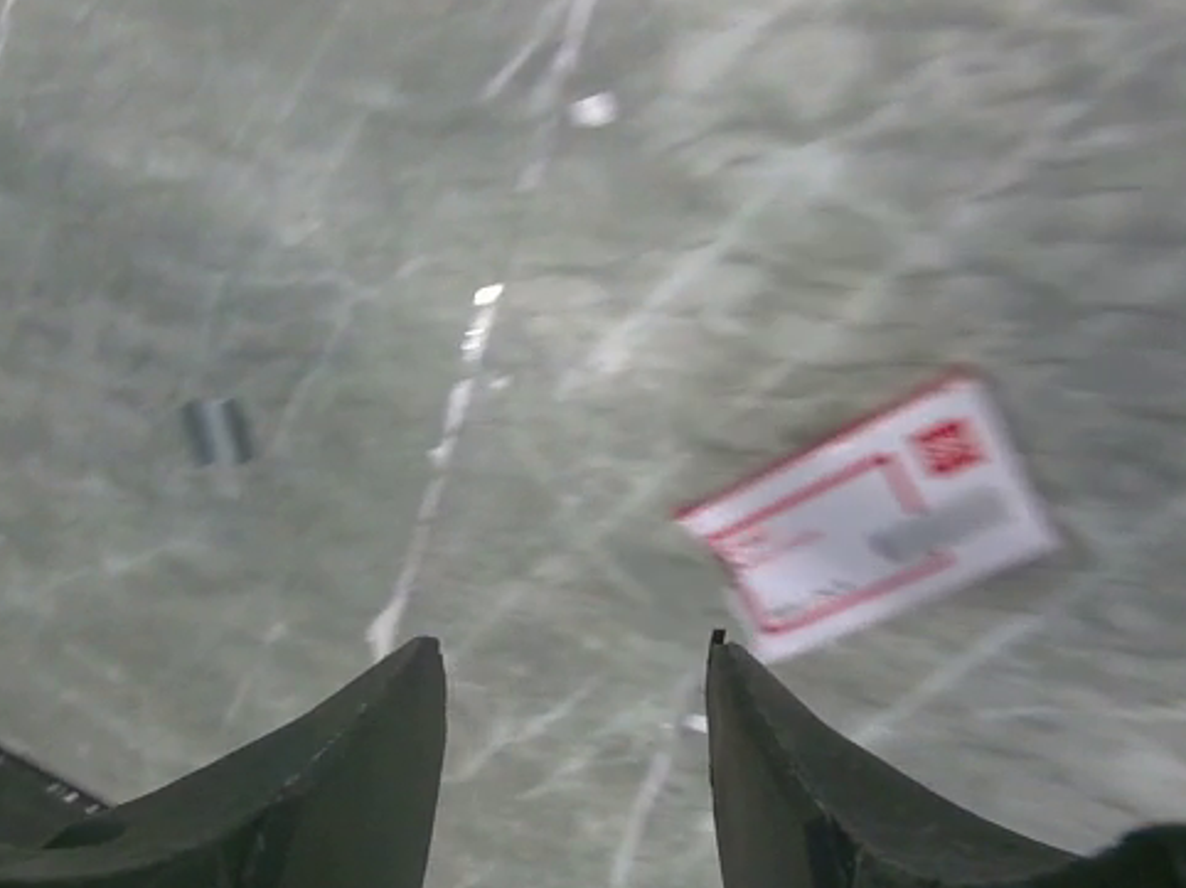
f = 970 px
**Question:** For a two-finger grasp, how wide is the red-and-white box in mm?
**Answer:** 40

**Question:** The red-and-white box — how long is it in mm?
**Answer:** 64

**Question:** From the camera, how far is the red-and-white box in mm?
**Answer:** 193

